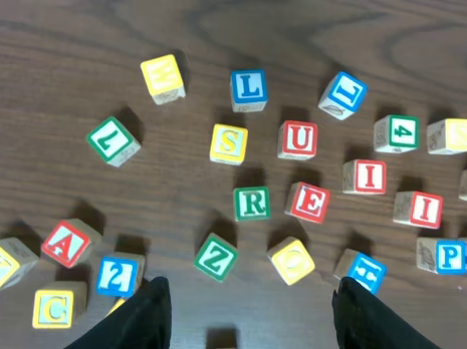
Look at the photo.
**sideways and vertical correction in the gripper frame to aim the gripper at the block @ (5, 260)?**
Left 196 mm; down 99 mm.

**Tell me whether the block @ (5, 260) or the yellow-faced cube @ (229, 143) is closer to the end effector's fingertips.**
The yellow-faced cube.

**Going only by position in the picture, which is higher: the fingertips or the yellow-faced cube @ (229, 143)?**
The yellow-faced cube @ (229, 143).

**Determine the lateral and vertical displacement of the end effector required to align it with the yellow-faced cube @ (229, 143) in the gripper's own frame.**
Left 18 mm; down 25 mm.

